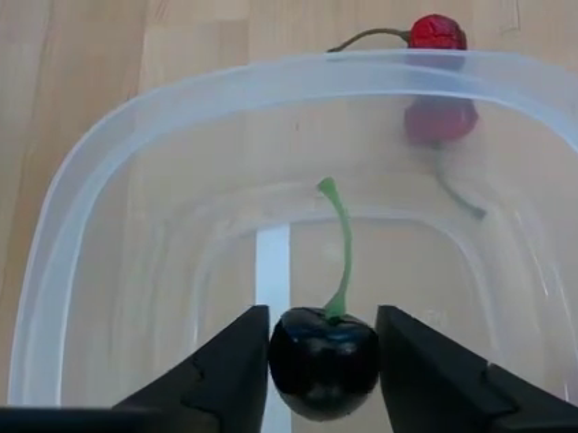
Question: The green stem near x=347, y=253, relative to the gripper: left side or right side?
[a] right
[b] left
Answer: a

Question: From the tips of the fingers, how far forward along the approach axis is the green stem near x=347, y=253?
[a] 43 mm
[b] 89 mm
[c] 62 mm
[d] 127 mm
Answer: a

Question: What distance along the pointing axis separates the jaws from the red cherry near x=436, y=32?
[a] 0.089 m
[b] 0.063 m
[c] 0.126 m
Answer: a

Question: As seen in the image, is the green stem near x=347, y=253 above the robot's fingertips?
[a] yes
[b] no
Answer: a

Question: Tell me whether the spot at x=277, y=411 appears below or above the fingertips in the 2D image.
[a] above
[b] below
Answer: b

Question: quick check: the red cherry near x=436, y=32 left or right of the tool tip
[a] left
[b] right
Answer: b

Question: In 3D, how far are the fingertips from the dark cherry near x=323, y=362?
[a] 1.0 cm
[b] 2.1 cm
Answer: b

